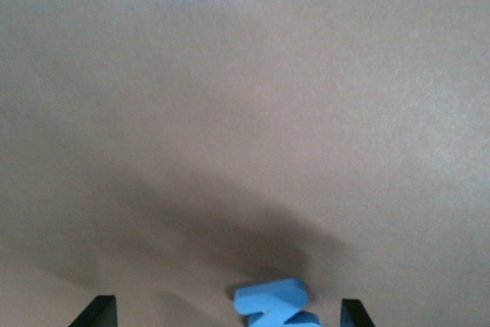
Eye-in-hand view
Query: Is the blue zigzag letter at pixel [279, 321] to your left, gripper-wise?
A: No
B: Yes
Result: A
